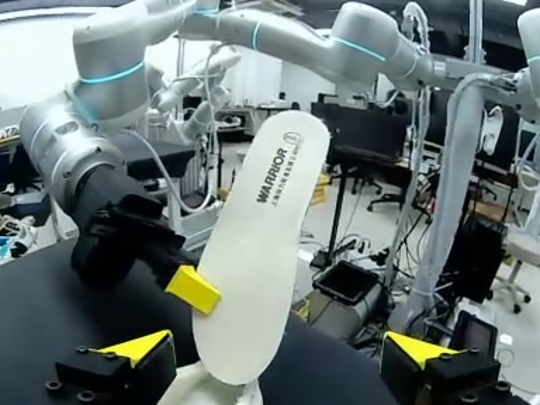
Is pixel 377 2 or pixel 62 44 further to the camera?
pixel 377 2

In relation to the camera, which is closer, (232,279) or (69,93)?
(232,279)

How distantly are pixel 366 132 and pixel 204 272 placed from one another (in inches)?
59.84

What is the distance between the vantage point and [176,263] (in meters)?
0.223

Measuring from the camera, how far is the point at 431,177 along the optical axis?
1307 millimetres

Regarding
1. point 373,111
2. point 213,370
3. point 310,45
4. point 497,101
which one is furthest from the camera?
point 373,111

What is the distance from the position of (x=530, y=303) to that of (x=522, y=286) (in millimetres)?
293

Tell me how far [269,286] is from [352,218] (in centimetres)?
265.2

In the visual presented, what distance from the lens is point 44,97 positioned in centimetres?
32.6

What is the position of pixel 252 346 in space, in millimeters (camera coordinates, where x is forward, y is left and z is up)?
(210, 14, -110)

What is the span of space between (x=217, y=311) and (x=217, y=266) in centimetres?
3.7

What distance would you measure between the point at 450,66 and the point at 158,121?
6.550 ft

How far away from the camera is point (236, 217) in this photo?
0.805ft

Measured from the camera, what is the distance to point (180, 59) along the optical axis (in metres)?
1.749

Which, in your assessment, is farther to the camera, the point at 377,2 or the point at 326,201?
the point at 377,2

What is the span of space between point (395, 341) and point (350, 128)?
64.43 inches

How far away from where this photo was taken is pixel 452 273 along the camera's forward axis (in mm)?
1214

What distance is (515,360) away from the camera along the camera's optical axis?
3.415 feet

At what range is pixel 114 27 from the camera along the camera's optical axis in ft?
0.855

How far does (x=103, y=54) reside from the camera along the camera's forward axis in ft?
0.899

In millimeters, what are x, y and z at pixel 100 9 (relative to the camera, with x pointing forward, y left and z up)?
(3238, 2547, 2994)

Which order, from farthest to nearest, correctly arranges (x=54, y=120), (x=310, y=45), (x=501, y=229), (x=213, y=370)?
(x=501, y=229) > (x=310, y=45) > (x=54, y=120) > (x=213, y=370)

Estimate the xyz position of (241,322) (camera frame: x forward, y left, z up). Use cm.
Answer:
(21.7, 2.3, -9.3)
